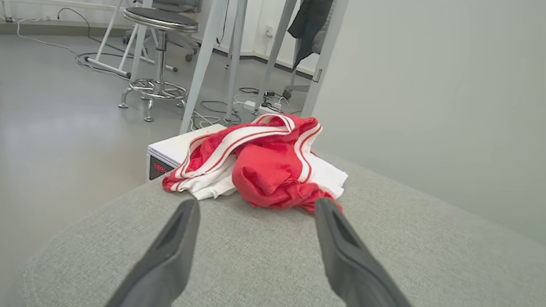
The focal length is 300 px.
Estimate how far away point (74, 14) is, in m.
2.571
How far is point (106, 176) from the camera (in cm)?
99.8
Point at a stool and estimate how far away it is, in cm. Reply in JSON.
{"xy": [156, 88], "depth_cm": 145.1}
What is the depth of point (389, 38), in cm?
65.2
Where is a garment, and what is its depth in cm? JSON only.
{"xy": [252, 158], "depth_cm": 32.9}
